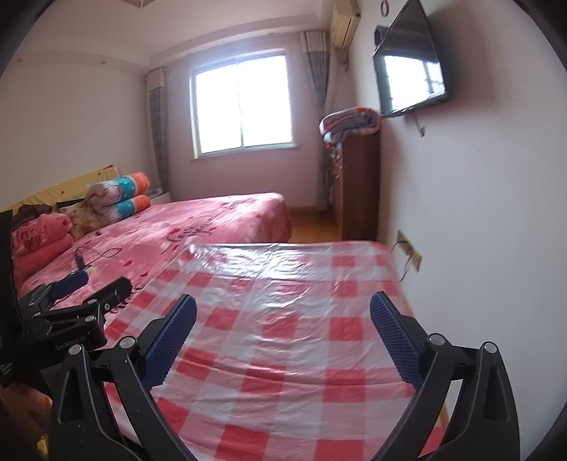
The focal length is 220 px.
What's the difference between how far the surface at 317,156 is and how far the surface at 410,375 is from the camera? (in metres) 2.51
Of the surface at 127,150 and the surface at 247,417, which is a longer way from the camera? surface at 127,150
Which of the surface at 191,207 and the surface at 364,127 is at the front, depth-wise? surface at 364,127
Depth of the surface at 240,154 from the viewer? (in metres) 2.70
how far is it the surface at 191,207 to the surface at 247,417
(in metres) 1.78
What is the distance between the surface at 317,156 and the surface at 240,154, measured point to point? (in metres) 1.01
